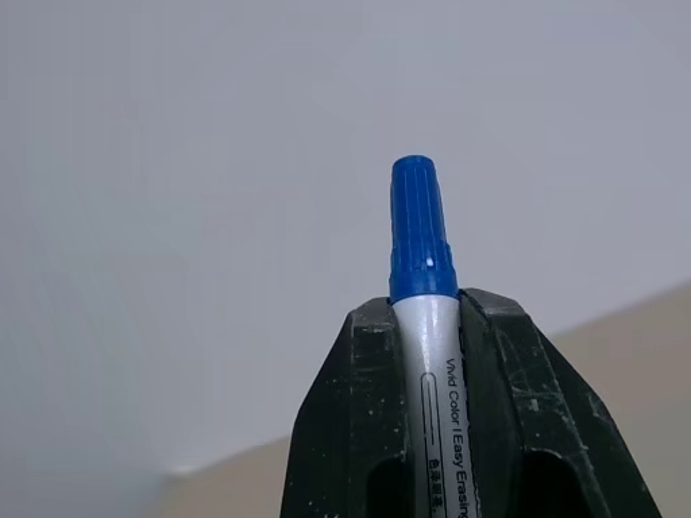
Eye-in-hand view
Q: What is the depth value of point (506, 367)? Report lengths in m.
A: 0.069 m.
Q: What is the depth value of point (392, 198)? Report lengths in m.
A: 0.116 m.
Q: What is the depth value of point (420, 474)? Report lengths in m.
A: 0.076 m.
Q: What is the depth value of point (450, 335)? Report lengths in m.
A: 0.088 m.
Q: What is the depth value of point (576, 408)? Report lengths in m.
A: 0.065 m.
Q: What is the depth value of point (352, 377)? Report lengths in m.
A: 0.071 m.
